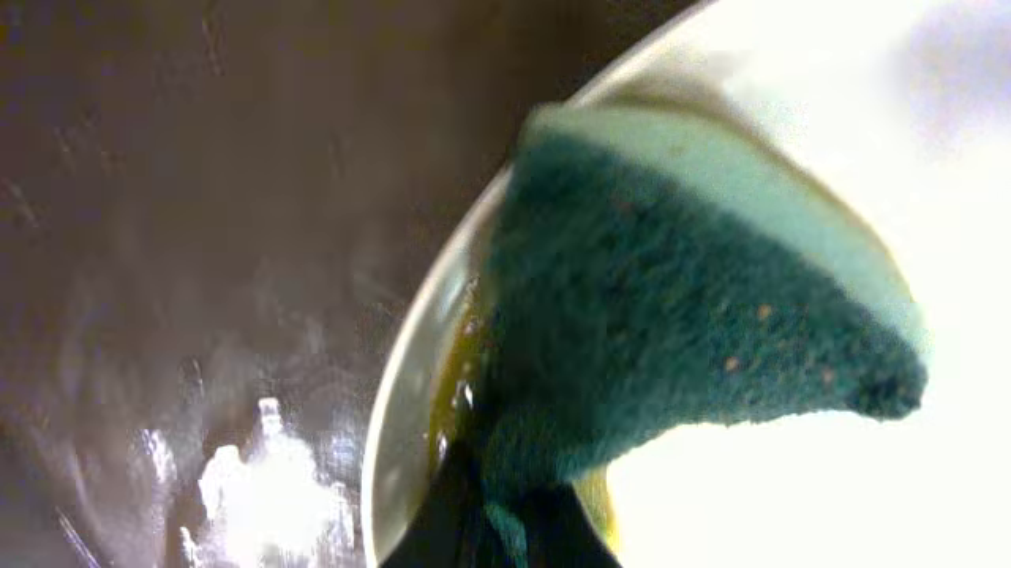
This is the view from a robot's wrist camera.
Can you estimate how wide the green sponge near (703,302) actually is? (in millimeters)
67 millimeters
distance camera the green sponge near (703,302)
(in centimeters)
Depth: 8.2 centimeters.
